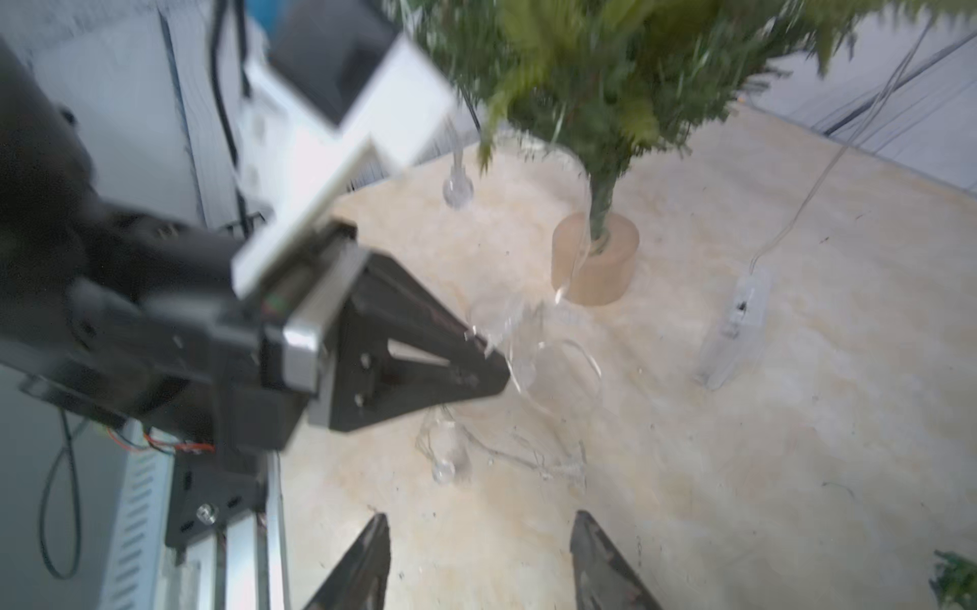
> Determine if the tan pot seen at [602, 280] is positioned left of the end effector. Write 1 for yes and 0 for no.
0
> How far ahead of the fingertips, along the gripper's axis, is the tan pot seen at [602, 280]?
about 23.3 cm
